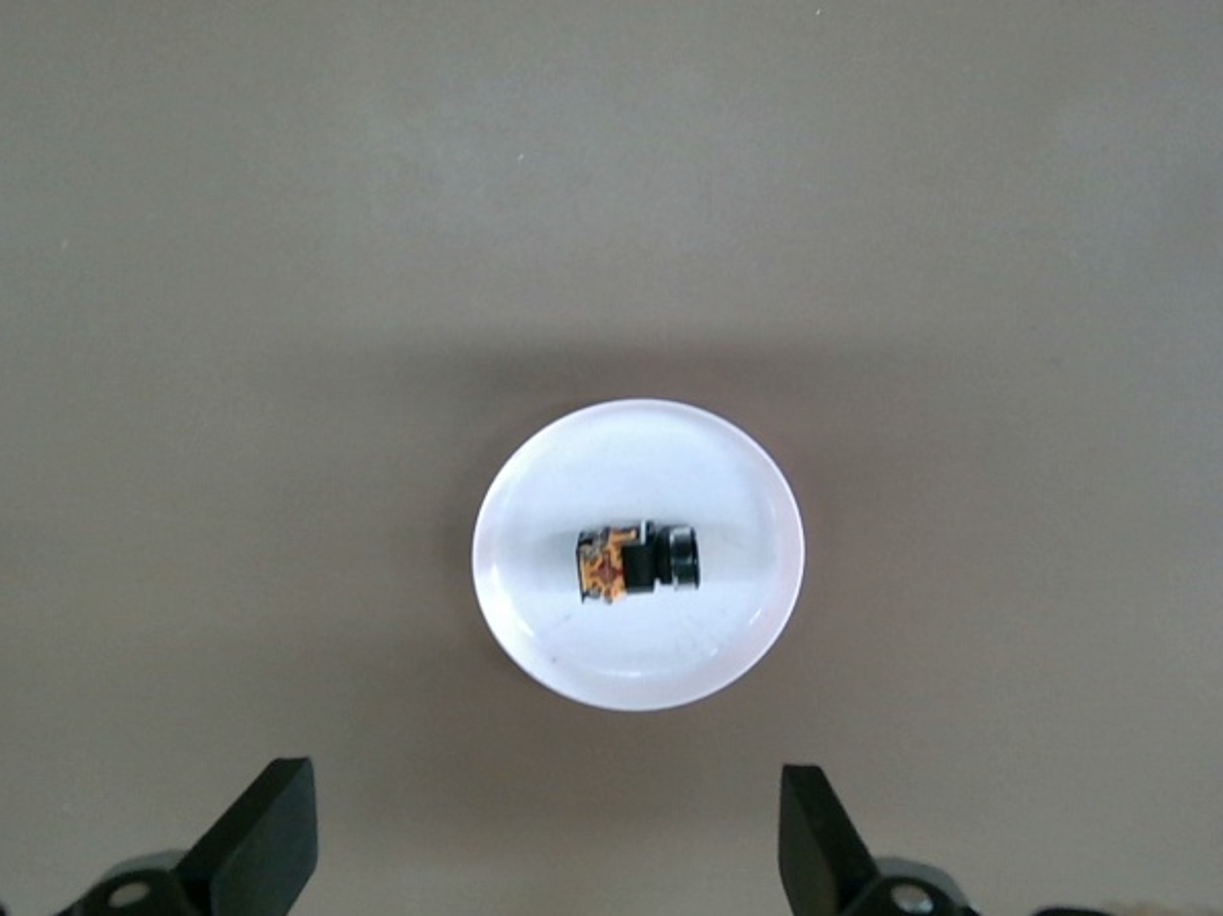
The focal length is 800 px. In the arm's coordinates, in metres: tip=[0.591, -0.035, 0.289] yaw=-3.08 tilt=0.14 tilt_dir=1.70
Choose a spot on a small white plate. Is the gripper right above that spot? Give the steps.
Small white plate: at (627, 460)
Spot straight below the gripper: (577, 469)
Offset right in the image: about 0.028 m
Offset up in the image: about 0.004 m
Image right, in the arm's axes = (cos(yaw), sin(yaw)) = (cos(-3.08), sin(-3.08)) = (-0.998, -0.062)
Image up, in the arm's axes = (-sin(yaw), cos(yaw)) = (0.062, -0.998)
Move = offset right * image right + offset up * image up = 0.028 * (-0.998, -0.062) + 0.004 * (0.062, -0.998) = (-0.028, -0.006) m
Goal = tip + move = (0.591, -0.035) + (-0.028, -0.006) = (0.563, -0.041) m
Length of the move = sqrt((-0.028)^2 + (-0.006)^2) = 0.029 m
Lined up (within 0.02 m)? 0.029 >= 0.02, so no
